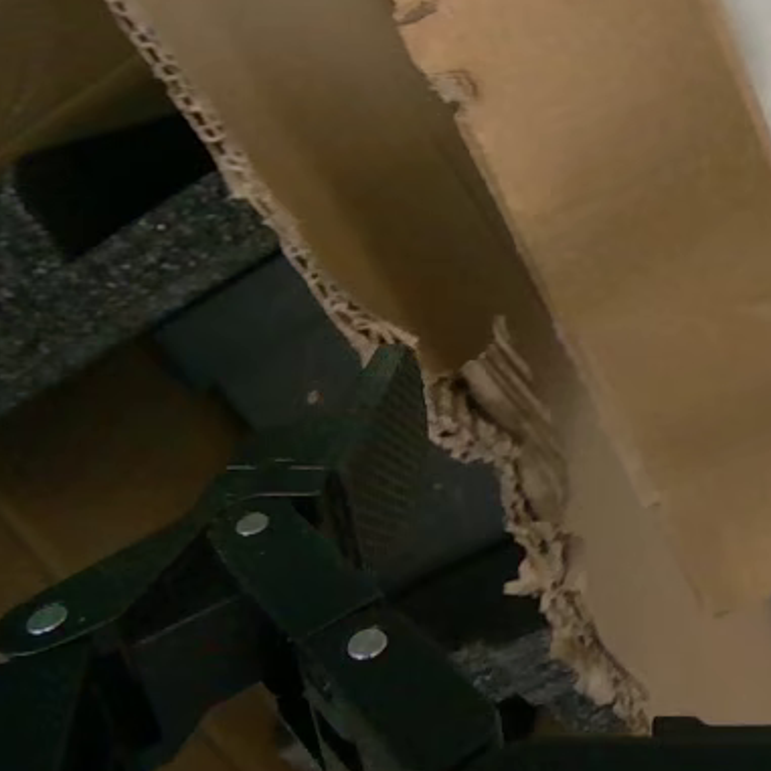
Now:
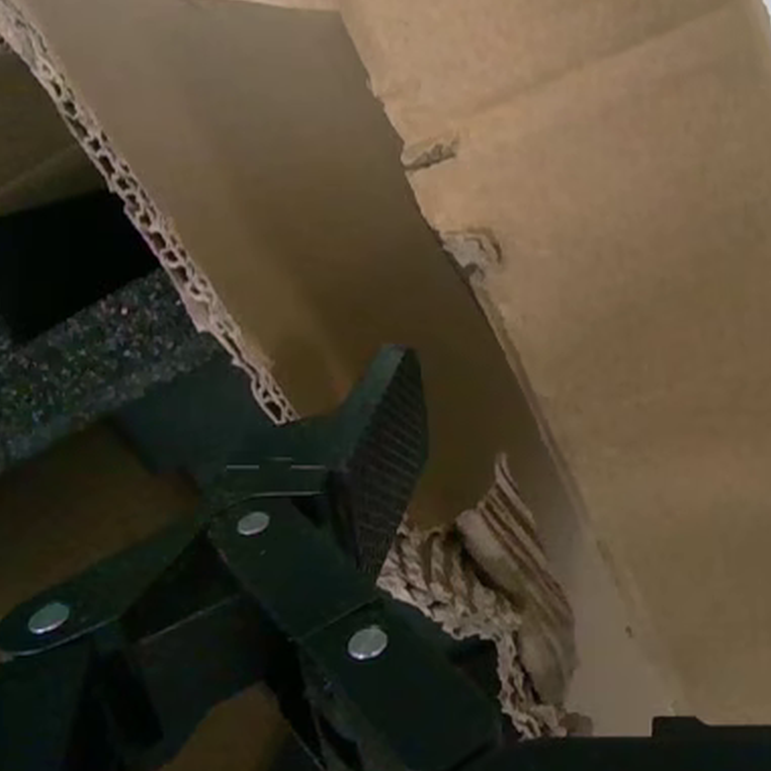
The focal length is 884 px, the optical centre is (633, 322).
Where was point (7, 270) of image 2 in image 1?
[54, 195]
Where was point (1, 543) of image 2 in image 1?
[60, 450]
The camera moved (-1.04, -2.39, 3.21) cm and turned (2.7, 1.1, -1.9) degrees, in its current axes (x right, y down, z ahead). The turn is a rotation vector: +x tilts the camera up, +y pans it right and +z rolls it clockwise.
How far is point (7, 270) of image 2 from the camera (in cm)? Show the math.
In image 1: (54, 195)
Lens distortion: too large to triangulate
Depth by eye ≈ 32.4 cm
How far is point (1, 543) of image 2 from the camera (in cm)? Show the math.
In image 1: (60, 450)
Lens distortion: too large to triangulate
Depth by eye ≈ 37.5 cm
